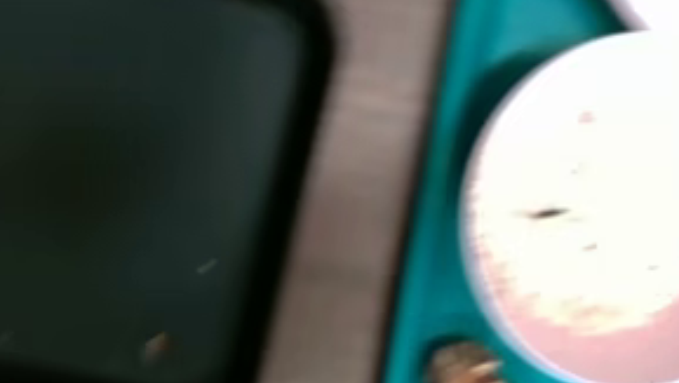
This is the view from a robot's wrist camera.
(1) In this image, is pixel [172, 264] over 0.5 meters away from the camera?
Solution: Nope.
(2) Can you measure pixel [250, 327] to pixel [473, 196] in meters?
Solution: That's roughly 0.098 meters.
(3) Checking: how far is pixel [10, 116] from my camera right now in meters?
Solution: Around 0.269 meters.
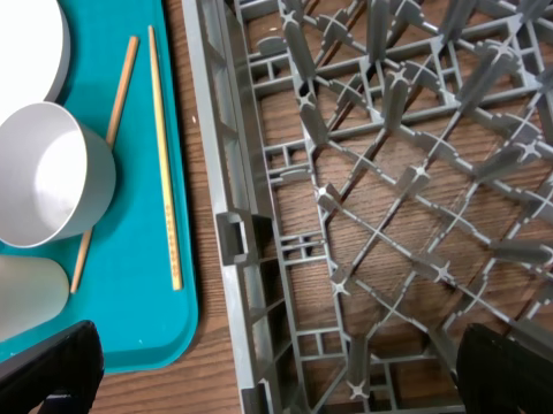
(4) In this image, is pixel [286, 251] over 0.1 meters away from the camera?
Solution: Yep.
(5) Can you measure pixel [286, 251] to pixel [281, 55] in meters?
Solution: That's roughly 0.155 meters.
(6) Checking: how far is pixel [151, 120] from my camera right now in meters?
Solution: Around 0.336 meters.
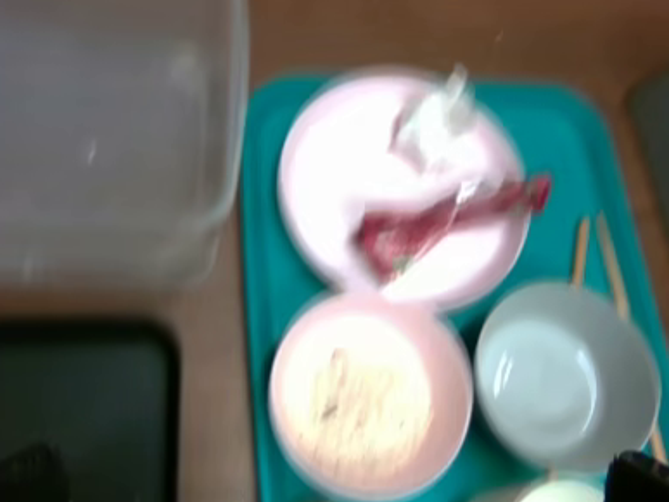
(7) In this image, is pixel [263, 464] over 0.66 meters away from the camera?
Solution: Nope.
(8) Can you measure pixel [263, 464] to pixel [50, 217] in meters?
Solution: That's roughly 0.209 meters.
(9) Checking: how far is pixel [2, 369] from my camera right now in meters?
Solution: Around 0.328 meters.
